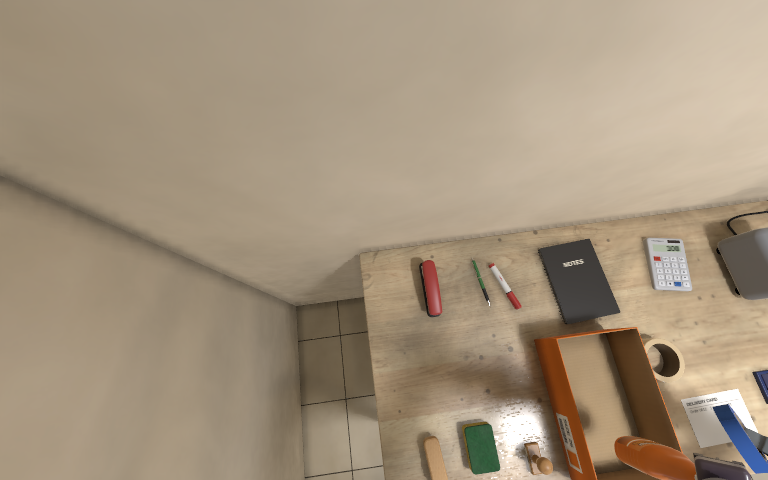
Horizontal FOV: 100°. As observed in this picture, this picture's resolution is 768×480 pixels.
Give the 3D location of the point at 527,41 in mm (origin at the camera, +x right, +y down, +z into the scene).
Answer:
(138, -191, 312)

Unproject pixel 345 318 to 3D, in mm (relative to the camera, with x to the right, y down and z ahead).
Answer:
(-202, 411, 1698)

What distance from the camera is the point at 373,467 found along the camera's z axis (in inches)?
58.74

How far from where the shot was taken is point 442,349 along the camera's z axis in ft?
2.738

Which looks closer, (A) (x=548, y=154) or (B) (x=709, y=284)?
(A) (x=548, y=154)

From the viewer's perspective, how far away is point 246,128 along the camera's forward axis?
375 millimetres

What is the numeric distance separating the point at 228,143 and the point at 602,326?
3.129 feet

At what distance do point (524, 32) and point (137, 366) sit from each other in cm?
75.6

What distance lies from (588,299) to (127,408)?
103.1cm

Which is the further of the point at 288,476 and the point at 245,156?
the point at 288,476

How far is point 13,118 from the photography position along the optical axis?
31.8 centimetres

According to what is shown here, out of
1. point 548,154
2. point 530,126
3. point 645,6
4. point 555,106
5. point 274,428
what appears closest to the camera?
point 645,6

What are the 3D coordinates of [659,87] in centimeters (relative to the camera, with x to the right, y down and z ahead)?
(34.4, -19.0, 40.4)

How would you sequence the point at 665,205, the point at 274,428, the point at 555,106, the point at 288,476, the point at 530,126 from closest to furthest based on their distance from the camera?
the point at 555,106 → the point at 530,126 → the point at 665,205 → the point at 274,428 → the point at 288,476

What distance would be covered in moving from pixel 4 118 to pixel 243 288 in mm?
811

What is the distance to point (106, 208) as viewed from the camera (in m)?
0.504

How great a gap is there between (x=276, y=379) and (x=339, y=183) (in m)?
1.045

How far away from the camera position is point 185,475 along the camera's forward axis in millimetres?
666

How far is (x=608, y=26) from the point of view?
309 millimetres

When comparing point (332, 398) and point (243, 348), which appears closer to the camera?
point (243, 348)

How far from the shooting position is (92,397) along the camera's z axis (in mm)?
481

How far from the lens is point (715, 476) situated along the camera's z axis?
409 mm

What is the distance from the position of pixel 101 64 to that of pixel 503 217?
0.753 m
